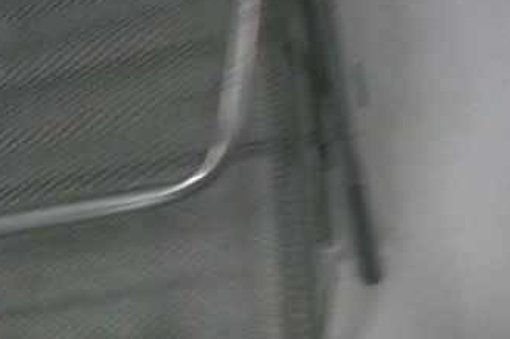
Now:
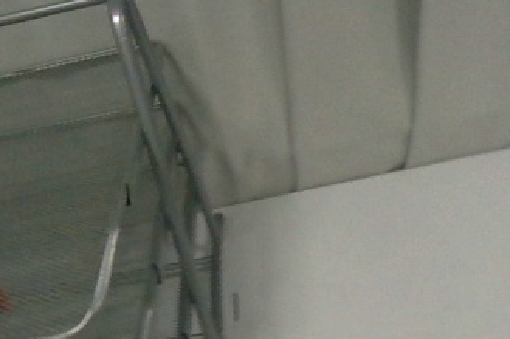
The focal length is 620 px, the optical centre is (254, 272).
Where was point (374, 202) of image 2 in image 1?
out of view
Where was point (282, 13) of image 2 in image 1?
out of view
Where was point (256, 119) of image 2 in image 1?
out of view
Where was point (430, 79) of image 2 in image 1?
out of view
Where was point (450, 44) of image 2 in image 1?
out of view
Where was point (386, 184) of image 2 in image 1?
out of view
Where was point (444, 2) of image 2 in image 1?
out of view
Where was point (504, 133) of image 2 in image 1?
out of view
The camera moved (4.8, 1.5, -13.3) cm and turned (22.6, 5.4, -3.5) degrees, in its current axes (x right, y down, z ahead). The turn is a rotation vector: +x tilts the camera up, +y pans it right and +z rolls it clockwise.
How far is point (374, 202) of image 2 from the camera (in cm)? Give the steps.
In image 1: out of view, so can't triangulate
Depth ≈ 64.2 cm
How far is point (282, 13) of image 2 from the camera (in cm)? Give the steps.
In image 1: out of view, so can't triangulate
Depth ≈ 51.1 cm
